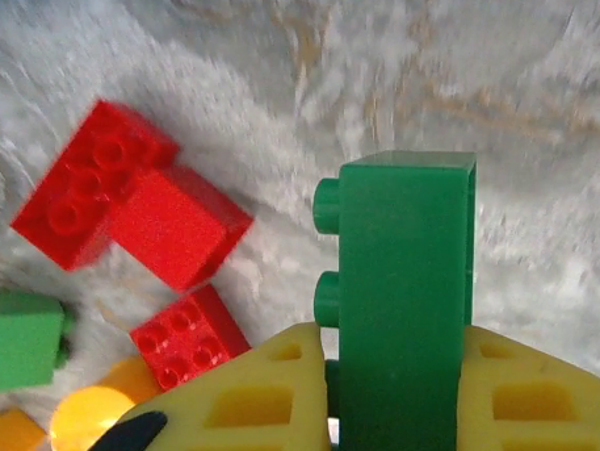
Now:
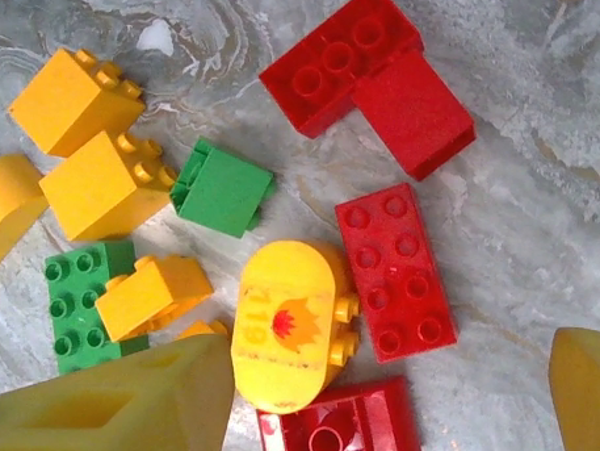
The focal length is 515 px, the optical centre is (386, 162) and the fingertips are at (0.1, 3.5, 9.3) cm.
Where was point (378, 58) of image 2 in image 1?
[127, 178]
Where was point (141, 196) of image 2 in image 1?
out of view
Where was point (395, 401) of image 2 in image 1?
out of view
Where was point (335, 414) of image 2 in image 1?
out of view
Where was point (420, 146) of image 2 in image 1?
[184, 265]
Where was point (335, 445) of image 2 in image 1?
out of view
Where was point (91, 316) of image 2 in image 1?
out of view
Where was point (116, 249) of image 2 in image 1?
out of view
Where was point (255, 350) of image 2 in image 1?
out of view
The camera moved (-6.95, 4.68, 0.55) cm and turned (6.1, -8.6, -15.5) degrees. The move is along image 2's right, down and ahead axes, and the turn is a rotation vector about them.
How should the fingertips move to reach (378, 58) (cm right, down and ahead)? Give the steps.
Match in image 1: (127, 178)
Lens distortion: small
Without the rotation = (127, 178) rotated by (-6.1, 8.6, 15.5) degrees = (214, 174)
Parallax in x = 214 - 378 = -164 px
Pixels from centre = 214 - 386 = -172 px
Depth = (focal length * move right - pixels from centre * move ahead) / parallax = (515 * (-6.95) - (-172) * 0.55) / (-164) = (-3579.25 - (-94.6)) / (-164) = -3484.65 / (-164) = 21.2 cm
Right of the camera = (x - centre x) * depth / focal length = (378 - 386) * 21.2 / 515 = -0.3 cm
Down from the camera = (y - centre y) * depth / focal length = (58 - 162) * 21.2 / 515 = -4.3 cm
Offset = (right, down, depth) - fingertips = (-0.3, -4.3, 21.2) - (0.1, 3.5, 9.3) = (-0.4, -7.8, 11.9) cm
Between the fingers? no
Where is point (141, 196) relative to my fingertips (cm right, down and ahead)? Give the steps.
Match in image 1: out of view, so can't triangulate
Depth by eye ≈ 21.9 cm
Right of the camera = (x - centre x) * depth / focal length = (141 - 386) * 21.9 / 515 = -10.4 cm
Down from the camera = (y - centre y) * depth / focal length = (196 - 162) * 21.9 / 515 = 1.4 cm
Offset = (right, down, depth) - fingertips = (-10.4, 1.4, 21.9) - (0.1, 3.5, 9.3) = (-10.5, -2.1, 12.6) cm
Between the fingers? no
